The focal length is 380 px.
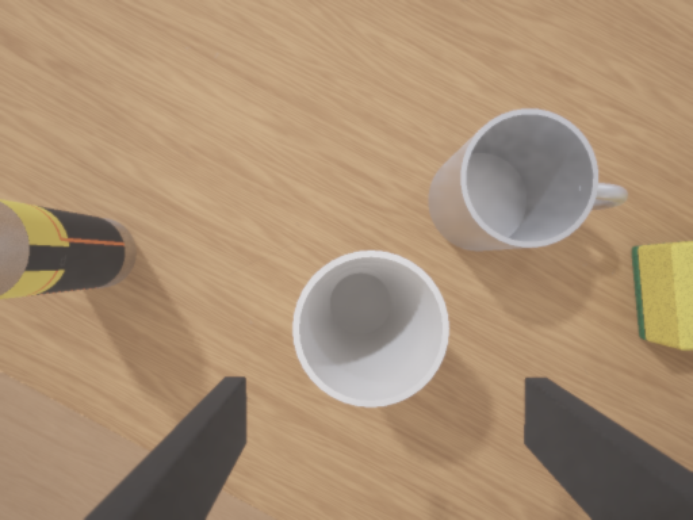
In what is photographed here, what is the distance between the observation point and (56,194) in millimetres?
289

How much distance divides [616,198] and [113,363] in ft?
1.19

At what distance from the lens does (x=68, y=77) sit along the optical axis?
0.949 ft

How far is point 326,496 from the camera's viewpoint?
0.29 meters

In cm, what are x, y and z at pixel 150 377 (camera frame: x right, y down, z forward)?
(-15.0, 9.0, 29.0)

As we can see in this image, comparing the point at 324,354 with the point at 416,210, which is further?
the point at 416,210

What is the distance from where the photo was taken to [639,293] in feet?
0.95

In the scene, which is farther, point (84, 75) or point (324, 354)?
point (84, 75)

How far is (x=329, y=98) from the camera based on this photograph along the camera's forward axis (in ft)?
0.96

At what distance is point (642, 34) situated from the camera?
0.29 meters

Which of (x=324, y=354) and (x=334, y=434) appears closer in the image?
(x=324, y=354)

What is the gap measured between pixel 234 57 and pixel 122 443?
3.206 feet

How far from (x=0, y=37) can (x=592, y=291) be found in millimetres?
494

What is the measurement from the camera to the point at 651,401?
11.56 inches

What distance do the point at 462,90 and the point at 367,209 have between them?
0.12 meters

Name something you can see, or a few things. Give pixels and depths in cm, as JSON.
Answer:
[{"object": "mug", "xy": [519, 184], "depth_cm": 28.9}, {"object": "bottle", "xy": [60, 251], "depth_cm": 21.1}, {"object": "cup", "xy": [371, 328], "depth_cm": 28.7}]

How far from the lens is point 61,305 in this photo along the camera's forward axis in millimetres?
289

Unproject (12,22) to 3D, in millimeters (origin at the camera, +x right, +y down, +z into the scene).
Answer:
(-255, -181, 289)
